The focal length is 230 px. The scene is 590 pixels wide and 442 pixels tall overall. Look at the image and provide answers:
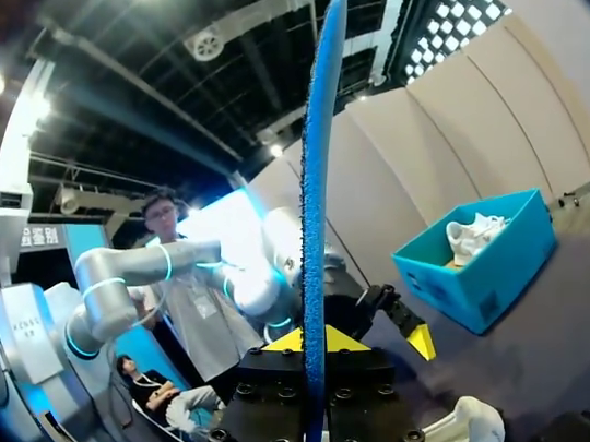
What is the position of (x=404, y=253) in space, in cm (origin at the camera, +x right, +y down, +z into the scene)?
(33.0, 9.5, 63.4)

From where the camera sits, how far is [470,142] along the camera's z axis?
5.280 feet

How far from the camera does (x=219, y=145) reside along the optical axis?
5273mm

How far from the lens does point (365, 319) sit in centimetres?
26.0

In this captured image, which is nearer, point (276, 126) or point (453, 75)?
point (453, 75)

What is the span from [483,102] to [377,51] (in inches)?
163.06

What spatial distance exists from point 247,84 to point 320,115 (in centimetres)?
518.8

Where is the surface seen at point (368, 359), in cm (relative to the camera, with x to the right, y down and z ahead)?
(2.7, 5.1, 7.1)

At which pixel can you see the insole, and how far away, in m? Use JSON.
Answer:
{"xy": [315, 213], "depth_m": 0.072}

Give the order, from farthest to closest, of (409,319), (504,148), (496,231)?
(504,148) → (496,231) → (409,319)

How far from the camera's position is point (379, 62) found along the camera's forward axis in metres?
4.568

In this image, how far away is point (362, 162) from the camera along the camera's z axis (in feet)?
5.817

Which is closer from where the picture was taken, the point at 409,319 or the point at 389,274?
the point at 409,319

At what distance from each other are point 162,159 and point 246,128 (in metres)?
2.163

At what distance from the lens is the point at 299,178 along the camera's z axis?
1986 mm

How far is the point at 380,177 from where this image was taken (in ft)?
5.664

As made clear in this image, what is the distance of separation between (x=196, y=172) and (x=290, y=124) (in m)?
2.718

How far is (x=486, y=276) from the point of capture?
0.270 metres
